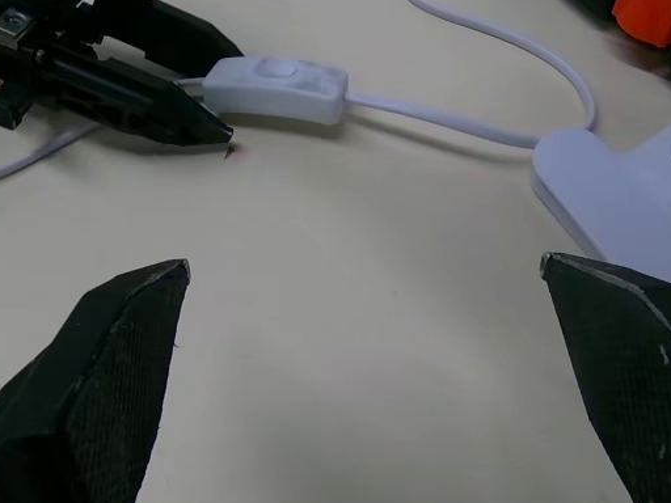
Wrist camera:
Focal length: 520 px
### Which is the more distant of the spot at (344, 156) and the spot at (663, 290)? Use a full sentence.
Given the spot at (344, 156) and the spot at (663, 290), the farther one from the lens is the spot at (344, 156).

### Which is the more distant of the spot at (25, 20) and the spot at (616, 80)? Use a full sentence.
Given the spot at (25, 20) and the spot at (616, 80), the farther one from the lens is the spot at (616, 80).

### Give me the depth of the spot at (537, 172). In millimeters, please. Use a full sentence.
The distance from the camera to the spot at (537, 172) comes out to 194 mm.

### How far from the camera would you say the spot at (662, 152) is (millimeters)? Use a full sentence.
Relative to the camera, the spot at (662, 152) sits at a depth of 181 mm.

